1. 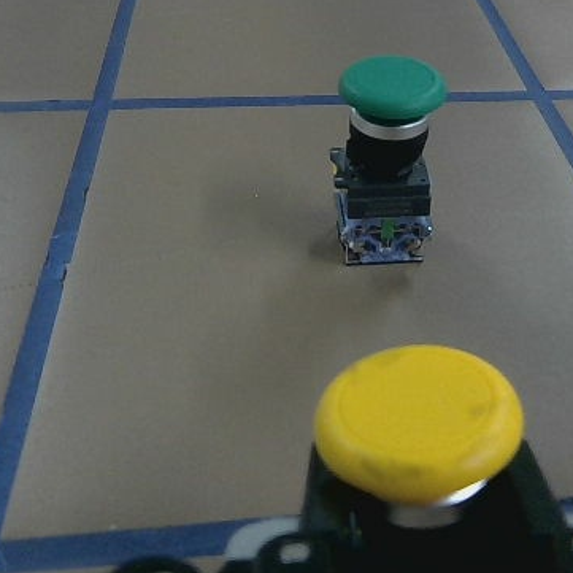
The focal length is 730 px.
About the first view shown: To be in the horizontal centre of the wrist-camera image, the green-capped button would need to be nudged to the left.
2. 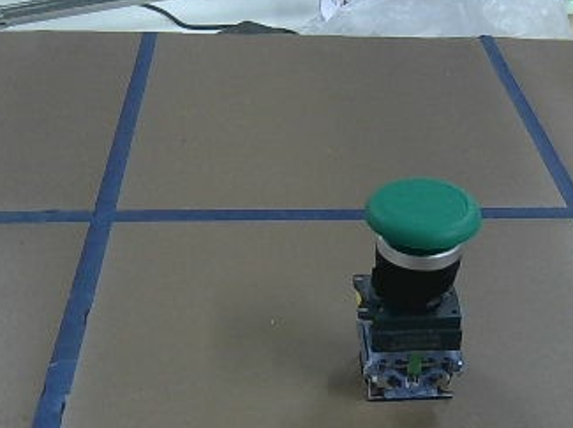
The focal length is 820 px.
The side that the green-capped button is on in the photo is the right.
